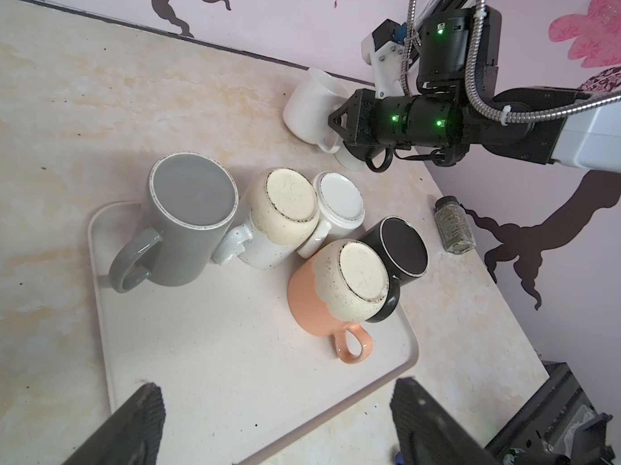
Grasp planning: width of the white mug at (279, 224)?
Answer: ~2.6 inches
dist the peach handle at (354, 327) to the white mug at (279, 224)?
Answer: ~5.5 inches
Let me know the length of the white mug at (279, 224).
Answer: ~4.6 inches
